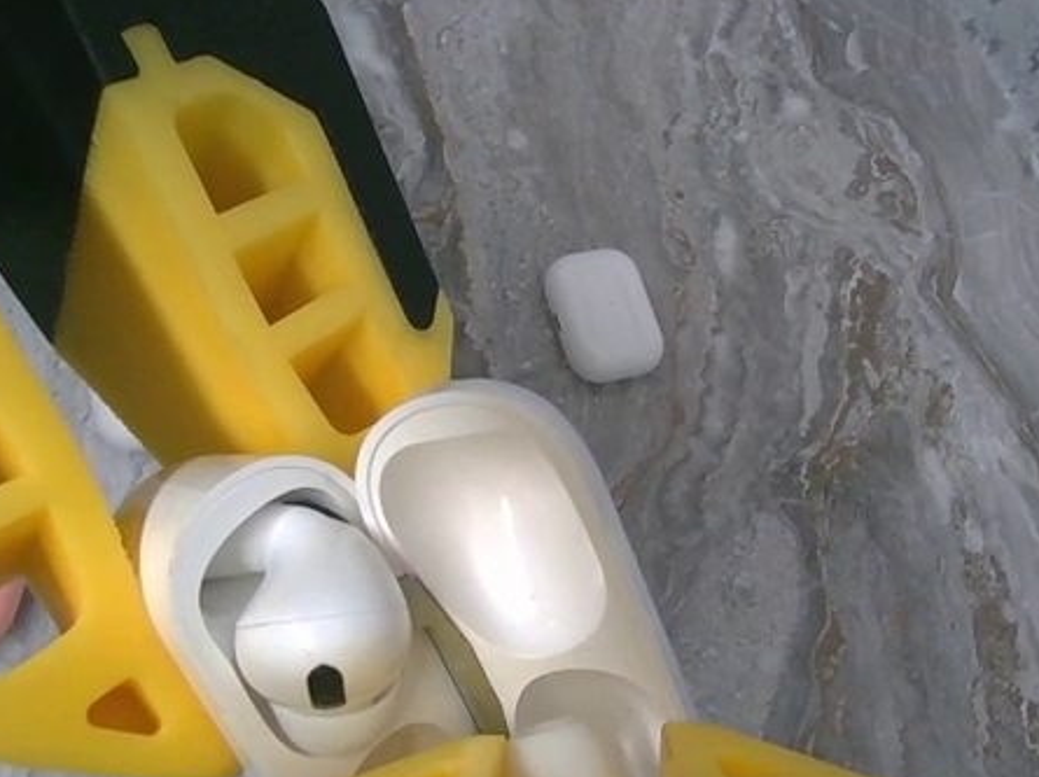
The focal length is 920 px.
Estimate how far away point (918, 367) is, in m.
0.471
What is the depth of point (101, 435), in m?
0.324
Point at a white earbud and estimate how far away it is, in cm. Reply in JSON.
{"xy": [325, 624], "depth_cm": 7.6}
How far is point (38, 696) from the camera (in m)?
0.074
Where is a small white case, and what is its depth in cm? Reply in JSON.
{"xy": [610, 337], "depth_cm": 38.9}
